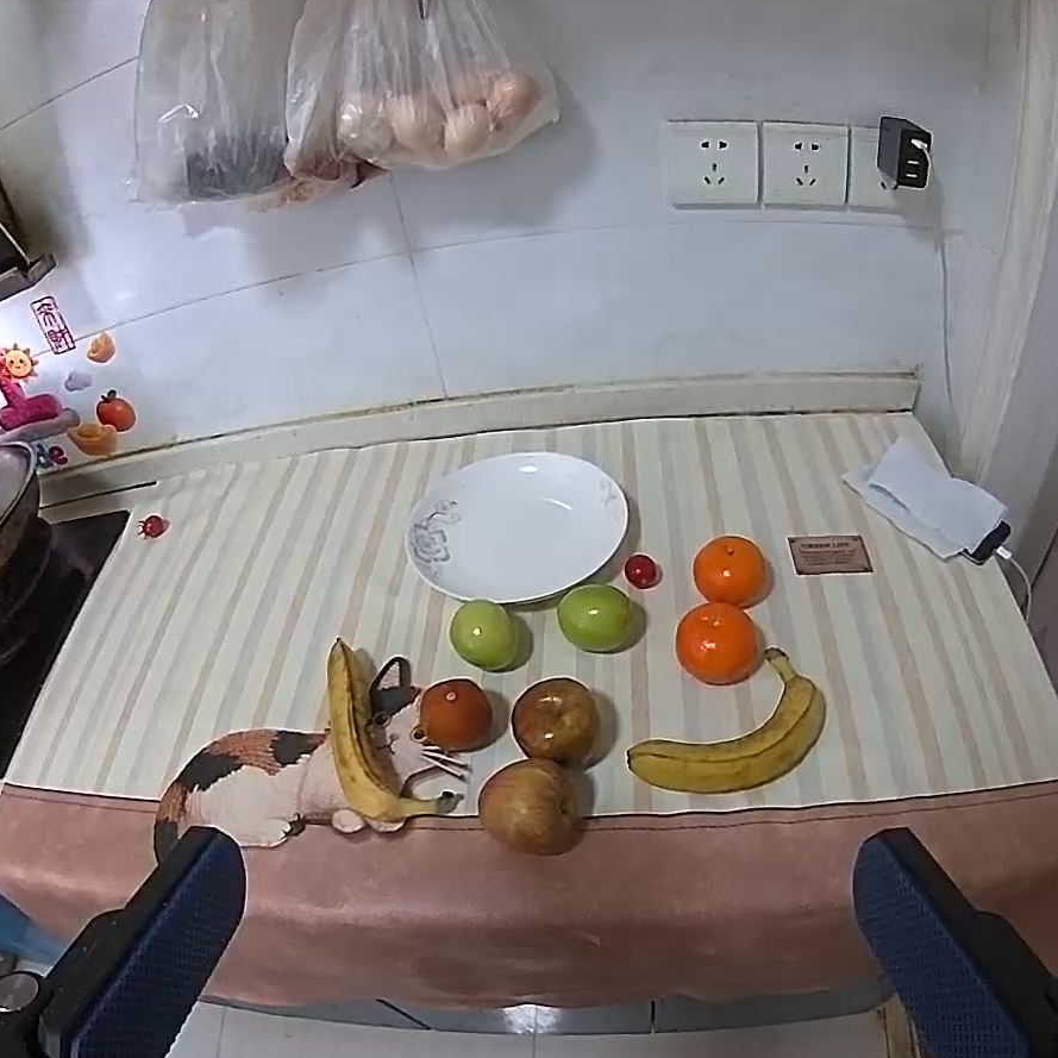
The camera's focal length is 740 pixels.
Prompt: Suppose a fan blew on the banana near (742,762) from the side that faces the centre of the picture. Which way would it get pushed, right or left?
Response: right

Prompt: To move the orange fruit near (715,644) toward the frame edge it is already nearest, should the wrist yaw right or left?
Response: left

